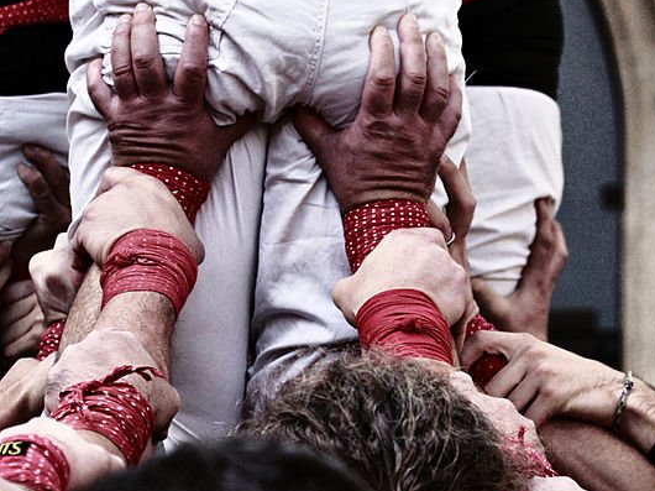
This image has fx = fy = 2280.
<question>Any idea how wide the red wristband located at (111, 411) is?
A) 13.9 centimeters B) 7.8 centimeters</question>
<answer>B</answer>
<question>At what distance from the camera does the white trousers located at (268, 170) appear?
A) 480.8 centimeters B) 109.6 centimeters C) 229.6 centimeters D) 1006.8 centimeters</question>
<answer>C</answer>
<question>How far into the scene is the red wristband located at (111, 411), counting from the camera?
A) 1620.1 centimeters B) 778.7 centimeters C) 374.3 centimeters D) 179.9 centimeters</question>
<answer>D</answer>
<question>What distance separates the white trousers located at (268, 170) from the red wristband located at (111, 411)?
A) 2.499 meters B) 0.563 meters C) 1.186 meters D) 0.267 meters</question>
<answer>B</answer>
